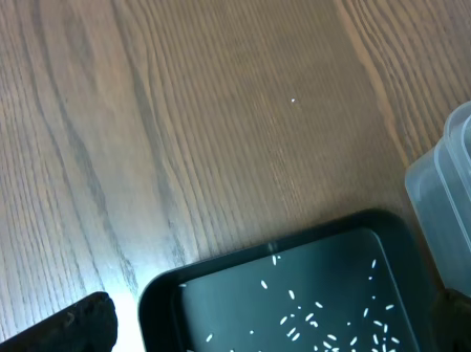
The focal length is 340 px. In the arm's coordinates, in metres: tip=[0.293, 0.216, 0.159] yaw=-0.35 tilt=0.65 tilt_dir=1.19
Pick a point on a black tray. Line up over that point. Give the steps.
Black tray: at (209, 299)
Going straight down, the gripper lands at: (263, 277)
Gap right in the image: about -0.041 m
Gap up in the image: about -0.016 m
Image right, in the arm's axes = (cos(yaw), sin(yaw)) = (cos(-0.35), sin(-0.35)) = (0.939, -0.343)
Image up, in the arm's axes = (-sin(yaw), cos(yaw)) = (0.343, 0.939)
Move = gap right * image right + gap up * image up = -0.041 * (0.939, -0.343) + (-0.016) * (0.343, 0.939) = (-0.044, -0.001) m
New position = tip + move = (0.293, 0.216) + (-0.044, -0.001) = (0.249, 0.215) m
Distance to move = sqrt((-0.044)^2 + (-0.001)^2) = 0.044 m
Already lined up (within 0.02 m)? 0.044 >= 0.02, so no
